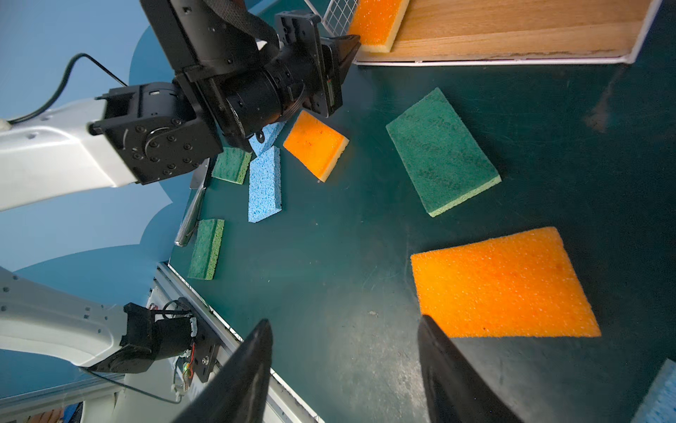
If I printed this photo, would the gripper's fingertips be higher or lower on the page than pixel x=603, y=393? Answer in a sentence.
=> In the photo, the gripper's fingertips appear higher than pixel x=603, y=393.
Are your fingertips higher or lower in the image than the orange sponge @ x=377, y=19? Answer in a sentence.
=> In the image, the fingertips appear lower than the orange sponge @ x=377, y=19.
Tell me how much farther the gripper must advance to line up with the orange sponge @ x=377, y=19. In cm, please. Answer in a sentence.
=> The remaining forward travel before the fingers are even with the orange sponge @ x=377, y=19 is 33.2cm.
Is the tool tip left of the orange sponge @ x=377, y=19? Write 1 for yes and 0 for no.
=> 1
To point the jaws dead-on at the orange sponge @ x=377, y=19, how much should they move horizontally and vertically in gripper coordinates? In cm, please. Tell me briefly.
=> It's 5.0cm right and 14.7cm up in the gripper's frame.
